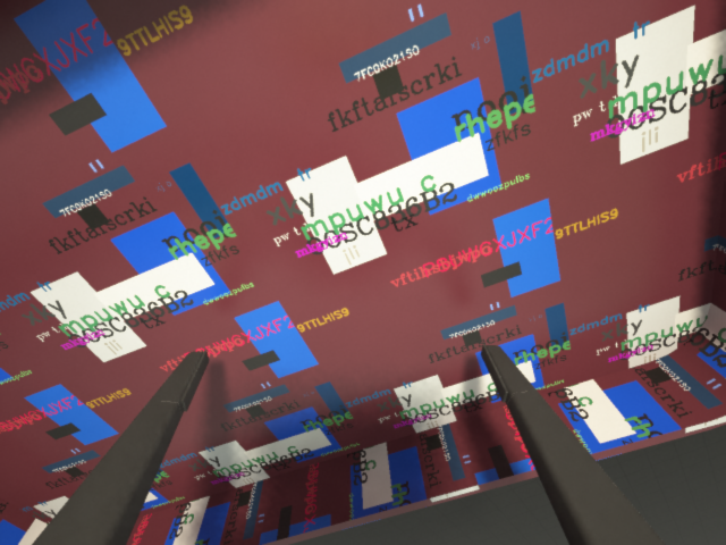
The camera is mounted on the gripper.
Looking down the gripper's axis, how far ahead of the tips is point [94, 432]? [cm] A rough figure will do. Format: JSON -> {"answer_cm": 1}
what's the in-plane offset to the tray at [352, 246] from the tool tip's line
[cm] A rough figure will do. Format: JSON Count right and up as positive. -> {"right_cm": 0, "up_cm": 3}
whats the distance gripper tips -> point [53, 215]
[cm] A rough figure will do. Format: JSON -> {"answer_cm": 9}
